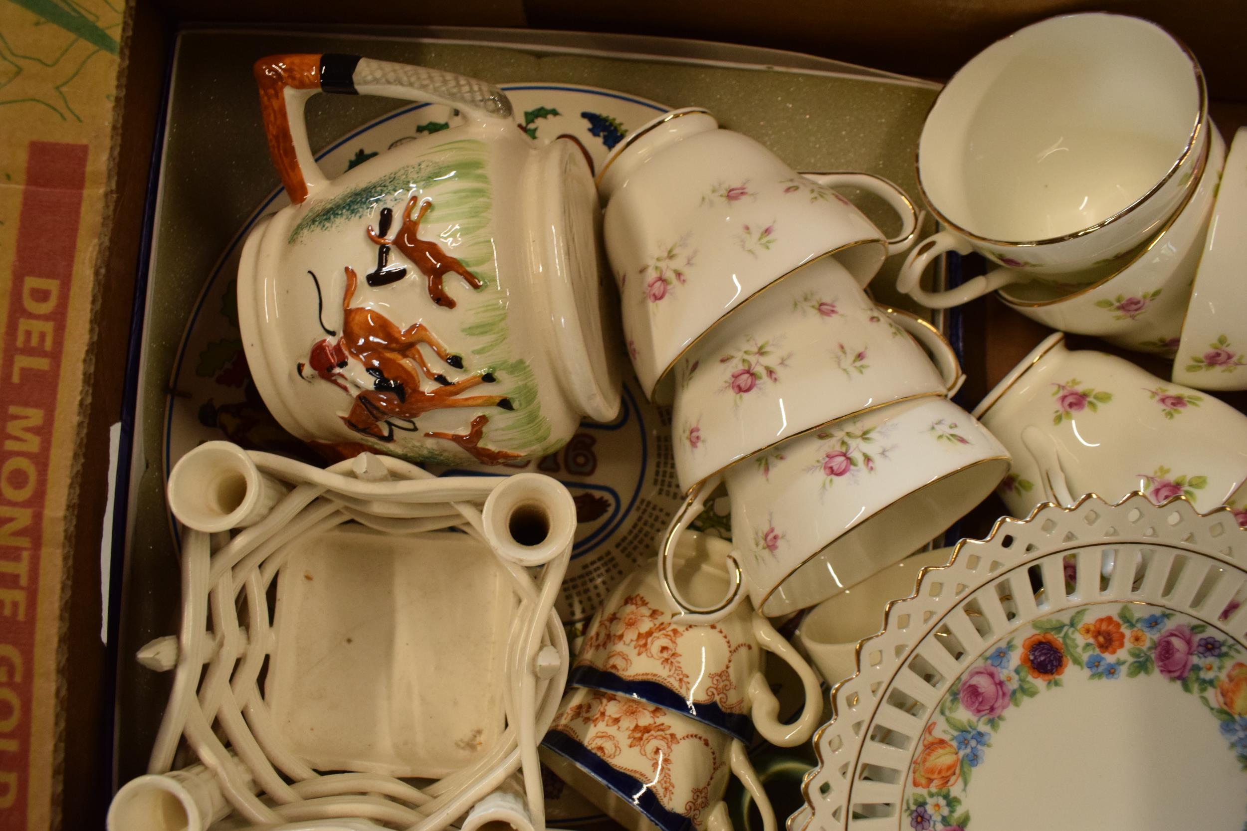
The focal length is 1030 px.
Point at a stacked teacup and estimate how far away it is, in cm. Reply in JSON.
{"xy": [1075, 178], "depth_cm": 36.2}
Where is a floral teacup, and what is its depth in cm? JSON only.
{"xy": [847, 502], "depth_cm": 28.4}
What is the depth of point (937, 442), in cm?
28.5
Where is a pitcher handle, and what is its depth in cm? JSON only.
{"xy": [350, 80], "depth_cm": 27.4}
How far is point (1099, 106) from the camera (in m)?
0.351
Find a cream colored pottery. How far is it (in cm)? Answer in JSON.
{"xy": [425, 279], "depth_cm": 26.7}
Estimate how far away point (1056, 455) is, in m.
0.324
